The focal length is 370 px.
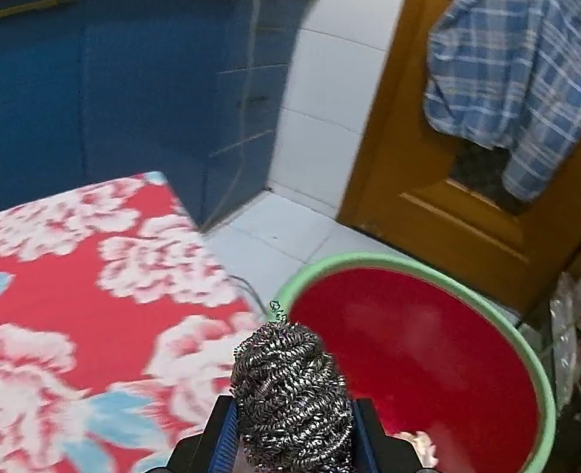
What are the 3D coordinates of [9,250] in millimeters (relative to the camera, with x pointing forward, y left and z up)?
(244, 230, 1)

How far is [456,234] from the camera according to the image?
1.143 m

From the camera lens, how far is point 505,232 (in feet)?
3.458

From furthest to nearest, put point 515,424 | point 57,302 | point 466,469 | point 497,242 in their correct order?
1. point 497,242
2. point 466,469
3. point 515,424
4. point 57,302

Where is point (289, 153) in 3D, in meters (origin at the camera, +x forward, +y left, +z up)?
(1.332, 0.005, 0.302)

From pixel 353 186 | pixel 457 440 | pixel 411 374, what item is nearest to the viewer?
pixel 457 440

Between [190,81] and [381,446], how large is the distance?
850 millimetres

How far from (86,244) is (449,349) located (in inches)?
14.17

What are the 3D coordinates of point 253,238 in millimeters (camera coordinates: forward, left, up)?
(1195, 118, -7)

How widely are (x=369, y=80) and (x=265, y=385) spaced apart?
1.140 metres

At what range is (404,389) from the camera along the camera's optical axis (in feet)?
1.349

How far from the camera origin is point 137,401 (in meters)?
0.172

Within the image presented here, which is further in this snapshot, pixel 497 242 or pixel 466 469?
pixel 497 242

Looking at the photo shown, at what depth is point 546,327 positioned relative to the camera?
2.179ft

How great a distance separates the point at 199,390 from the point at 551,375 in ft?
2.140

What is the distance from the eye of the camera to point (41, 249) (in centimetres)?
25.1

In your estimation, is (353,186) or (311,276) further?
(353,186)

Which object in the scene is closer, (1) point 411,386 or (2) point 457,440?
(2) point 457,440

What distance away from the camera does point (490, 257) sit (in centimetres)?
111.5

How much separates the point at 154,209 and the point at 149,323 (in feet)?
0.424

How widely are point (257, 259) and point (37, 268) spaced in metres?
0.894

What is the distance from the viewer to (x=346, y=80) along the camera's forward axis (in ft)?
3.644

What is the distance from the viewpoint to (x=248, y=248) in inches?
45.41
